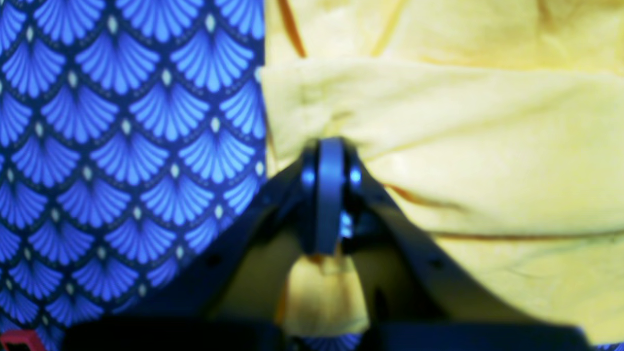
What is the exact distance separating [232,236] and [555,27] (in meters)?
0.142

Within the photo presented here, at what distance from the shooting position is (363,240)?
9.2cm

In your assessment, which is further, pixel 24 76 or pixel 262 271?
pixel 24 76

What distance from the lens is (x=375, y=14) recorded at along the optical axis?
10.5 centimetres

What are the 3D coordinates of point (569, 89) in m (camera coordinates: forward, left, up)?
(0.109, -0.105, 0.035)

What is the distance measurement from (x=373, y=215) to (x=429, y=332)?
0.148ft

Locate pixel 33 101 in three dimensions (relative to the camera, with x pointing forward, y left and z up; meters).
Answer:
(0.116, 0.113, 0.030)

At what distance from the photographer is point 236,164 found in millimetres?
118

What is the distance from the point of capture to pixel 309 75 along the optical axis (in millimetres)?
107

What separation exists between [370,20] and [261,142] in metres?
0.064

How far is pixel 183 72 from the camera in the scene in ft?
0.358

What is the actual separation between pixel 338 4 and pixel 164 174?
9.8 centimetres

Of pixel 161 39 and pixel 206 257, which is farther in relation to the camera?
pixel 161 39

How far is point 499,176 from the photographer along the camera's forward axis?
0.387 ft

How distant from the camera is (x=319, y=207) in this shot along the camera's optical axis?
3.88 inches

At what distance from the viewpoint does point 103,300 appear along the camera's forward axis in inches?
5.52

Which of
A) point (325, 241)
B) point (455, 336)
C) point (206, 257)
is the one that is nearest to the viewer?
point (455, 336)

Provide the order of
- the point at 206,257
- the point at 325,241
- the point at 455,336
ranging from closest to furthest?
the point at 455,336 < the point at 206,257 < the point at 325,241

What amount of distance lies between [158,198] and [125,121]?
0.111ft

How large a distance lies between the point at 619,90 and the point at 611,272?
87 millimetres

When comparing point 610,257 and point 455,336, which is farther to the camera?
point 610,257

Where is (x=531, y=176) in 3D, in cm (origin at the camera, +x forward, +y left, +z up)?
(11.8, -9.6, 0.0)

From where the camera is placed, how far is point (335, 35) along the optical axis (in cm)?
10.7
